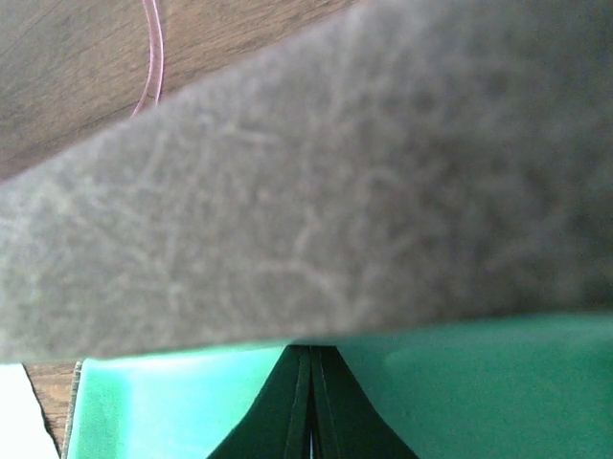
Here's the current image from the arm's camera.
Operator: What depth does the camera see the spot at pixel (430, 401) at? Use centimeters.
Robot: 9.4
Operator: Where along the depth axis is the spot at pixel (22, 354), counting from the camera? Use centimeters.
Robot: 16.0
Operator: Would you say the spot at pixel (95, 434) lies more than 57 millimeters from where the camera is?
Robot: yes
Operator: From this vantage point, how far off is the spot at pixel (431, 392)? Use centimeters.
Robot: 9.4
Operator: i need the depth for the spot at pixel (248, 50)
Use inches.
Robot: 5.0
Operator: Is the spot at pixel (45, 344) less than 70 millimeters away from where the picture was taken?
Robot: no
